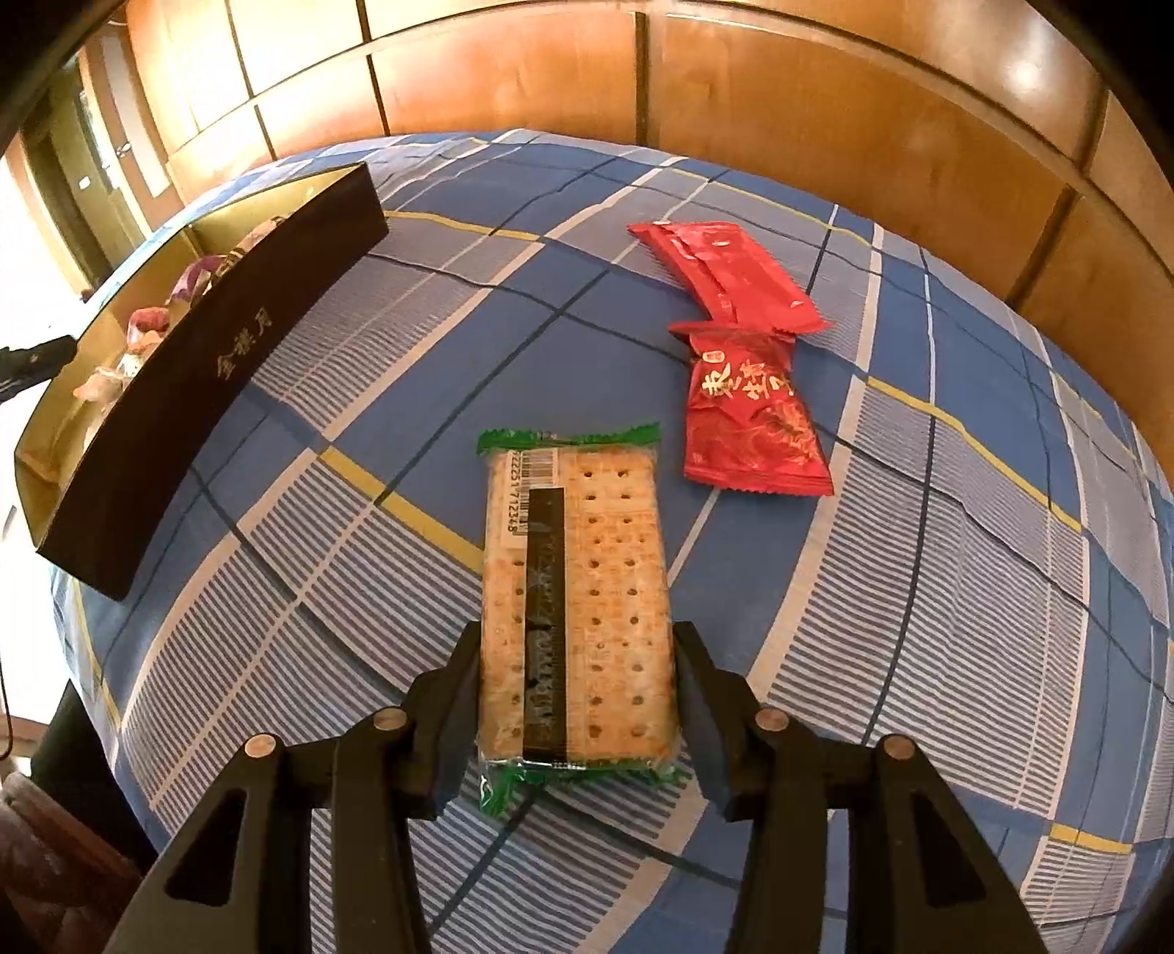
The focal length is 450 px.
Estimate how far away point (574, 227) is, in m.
0.223
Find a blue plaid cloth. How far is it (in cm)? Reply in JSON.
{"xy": [954, 588], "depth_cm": 12.2}
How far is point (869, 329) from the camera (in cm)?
18.4
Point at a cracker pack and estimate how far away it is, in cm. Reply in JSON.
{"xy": [577, 602], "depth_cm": 10.7}
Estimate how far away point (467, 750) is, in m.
0.084
